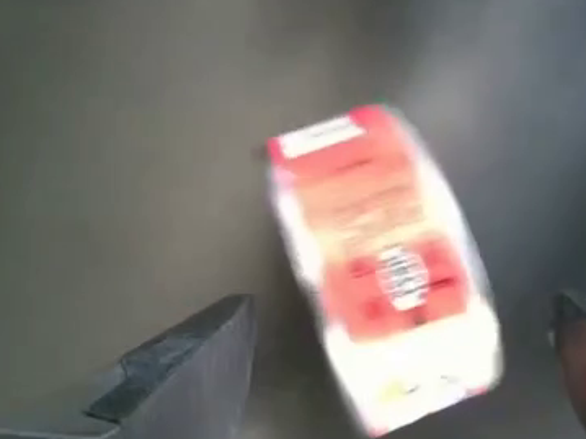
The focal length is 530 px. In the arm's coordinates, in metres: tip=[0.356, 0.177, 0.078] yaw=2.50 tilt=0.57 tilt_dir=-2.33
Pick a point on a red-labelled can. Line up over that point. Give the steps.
Red-labelled can: pixel (382, 288)
Going straight down, the gripper lands at: (409, 311)
Error right in the picture ~ -0.007 m
Error up in the picture ~ 0.005 m
Picture right, in the arm's axes = (cos(yaw), sin(yaw)) = (cos(2.50), sin(2.50)) = (-0.801, 0.598)
Picture up, in the arm's axes = (-sin(yaw), cos(yaw)) = (-0.598, -0.801)
Move = error right * picture right + error up * picture up = -0.007 * (-0.801, 0.598) + 0.005 * (-0.598, -0.801) = (0.003, -0.008) m
Target = tip + move = (0.356, 0.177) + (0.003, -0.008) = (0.359, 0.169) m
Distance to move = sqrt(0.003**2 + (-0.008)**2) = 0.009 m
Lined up before the move (within 0.02 m)? 0.009 < 0.02, so yes
